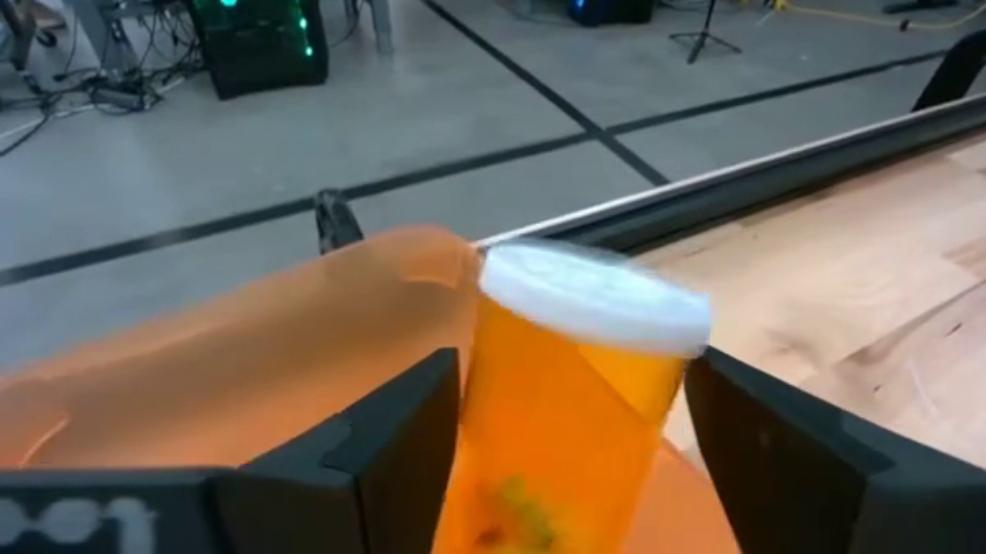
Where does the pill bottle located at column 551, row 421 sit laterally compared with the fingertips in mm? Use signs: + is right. -6
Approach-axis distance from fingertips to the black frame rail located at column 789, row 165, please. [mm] 231
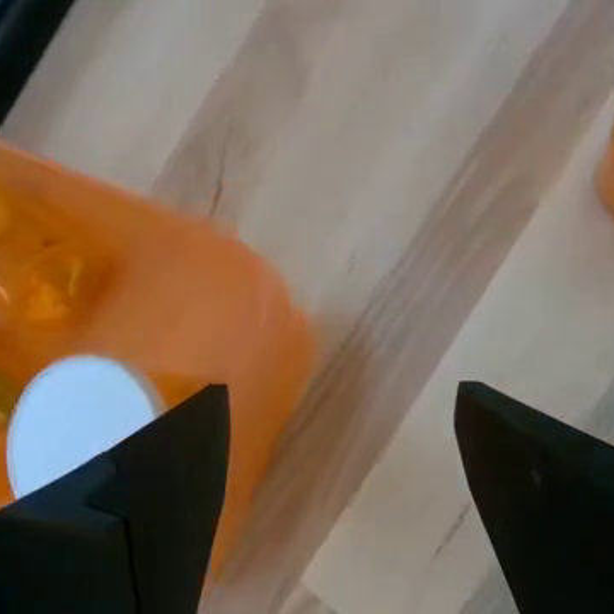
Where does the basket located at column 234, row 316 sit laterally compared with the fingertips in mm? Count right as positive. -33
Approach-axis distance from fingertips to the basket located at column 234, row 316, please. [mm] 89
